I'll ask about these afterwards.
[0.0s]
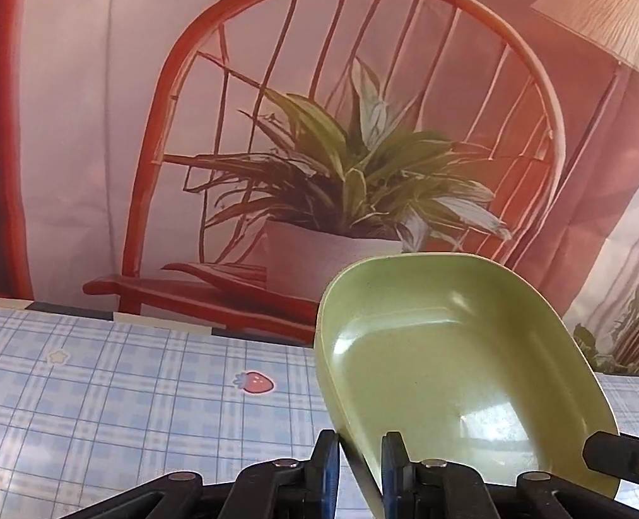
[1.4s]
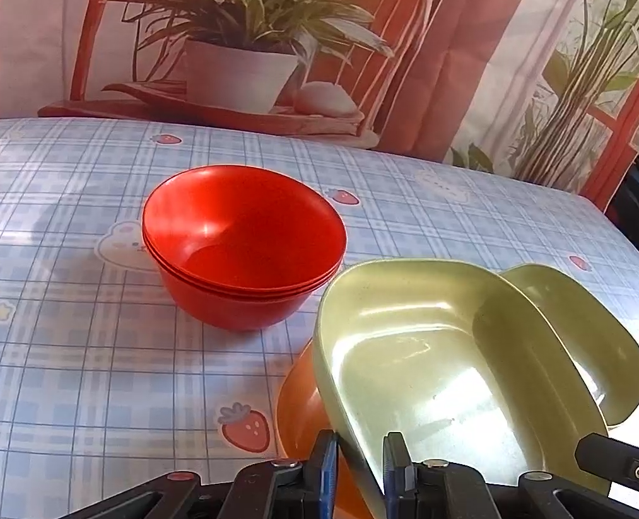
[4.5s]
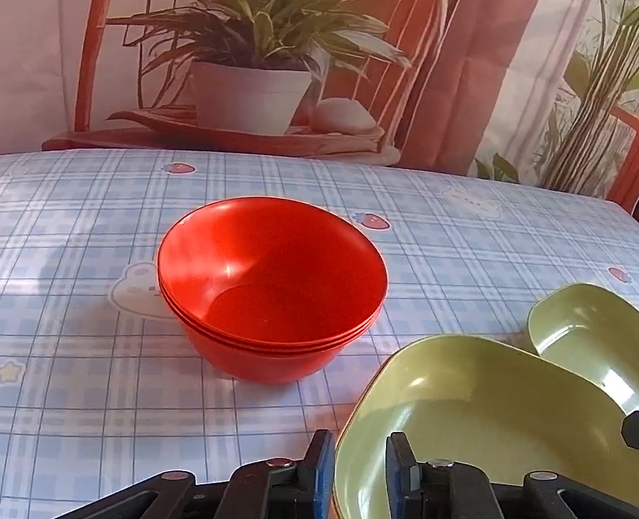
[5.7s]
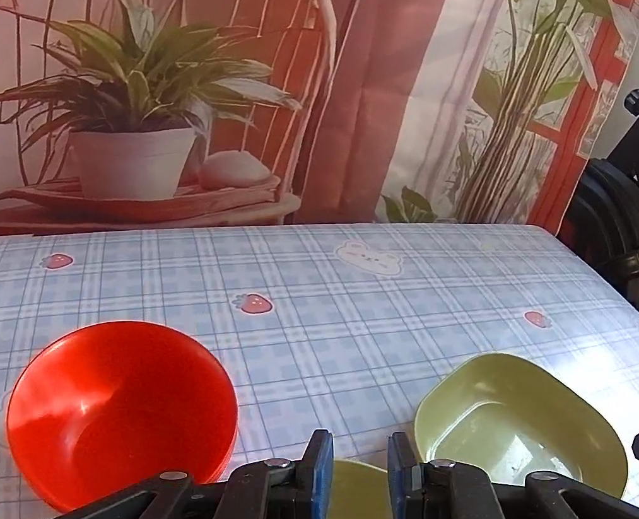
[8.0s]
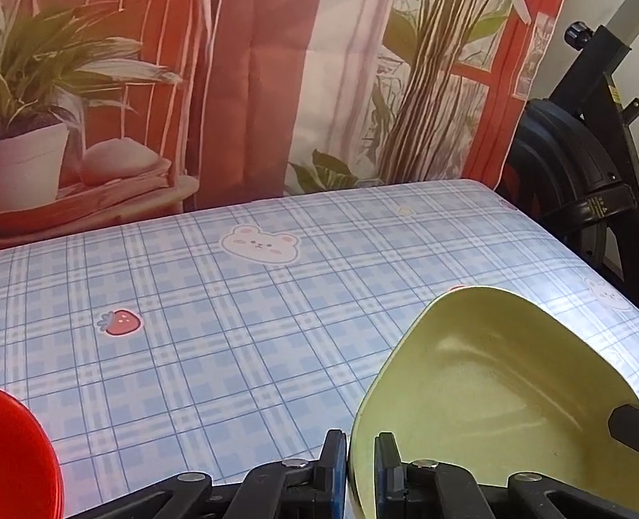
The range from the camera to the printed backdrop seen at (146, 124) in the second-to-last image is 47.8 cm.
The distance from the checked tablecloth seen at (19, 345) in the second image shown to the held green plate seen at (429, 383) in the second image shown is 22.4 cm.
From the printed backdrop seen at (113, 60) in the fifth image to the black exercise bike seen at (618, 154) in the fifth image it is 73.5 cm.
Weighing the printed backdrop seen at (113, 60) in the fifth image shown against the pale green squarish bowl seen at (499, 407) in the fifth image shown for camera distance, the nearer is the pale green squarish bowl.
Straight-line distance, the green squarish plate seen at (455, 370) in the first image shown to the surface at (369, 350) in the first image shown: 4.2 cm.
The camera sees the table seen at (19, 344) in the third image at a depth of 23.3 cm.
